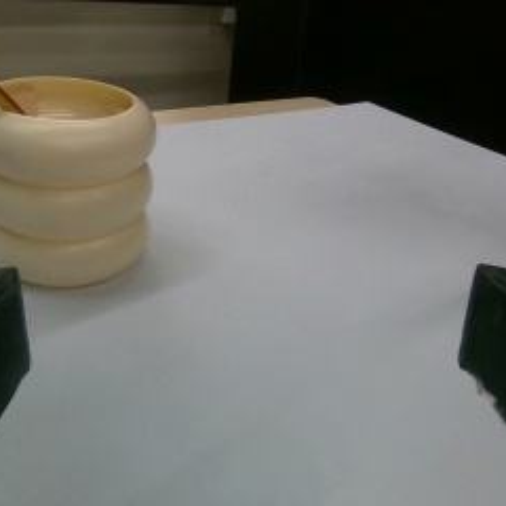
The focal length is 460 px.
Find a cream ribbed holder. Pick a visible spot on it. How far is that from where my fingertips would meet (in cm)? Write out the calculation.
Where the fingertips would meet: pixel (237, 283), depth ≈ 11.4 cm
Cream ribbed holder: pixel (60, 169), depth ≈ 22.0 cm
Ahead = object depth − fingertip depth = 22.0 − 11.4 = 10.6 cm
Right of the fingertips ≈ -7.6 cm
Down from the fingertips ≈ -4.8 cm
Straight-line distance = √(ahead² + right² + down²) = √(10.6² + (-7.6)² + (-4.8)²) = 13.9 cm
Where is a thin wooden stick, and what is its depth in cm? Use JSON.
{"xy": [3, 100], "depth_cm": 21.5}
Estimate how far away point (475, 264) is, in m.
0.34
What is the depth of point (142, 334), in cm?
24.5
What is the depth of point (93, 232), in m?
0.25
